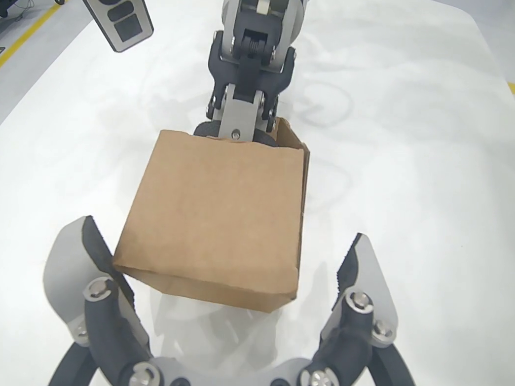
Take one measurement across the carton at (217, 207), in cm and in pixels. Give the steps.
Physical span ≈ 7.8 cm
Edge pixels: (136, 193), (302, 222)
Span in the image = √((302 − 136)² + (222 − 193)²) = 169 px
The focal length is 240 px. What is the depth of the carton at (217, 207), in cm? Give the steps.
Depth = focal length × physical span ÷ span in the image = 240 × 7.8 ÷ 169 = 11.1 cm
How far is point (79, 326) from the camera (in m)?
0.07
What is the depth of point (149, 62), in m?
0.28
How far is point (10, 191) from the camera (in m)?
0.21
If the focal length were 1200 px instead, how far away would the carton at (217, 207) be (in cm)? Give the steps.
Depth = focal length × physical span ÷ span in the image = 1200 × 7.8 ÷ 169 = 55.4 cm
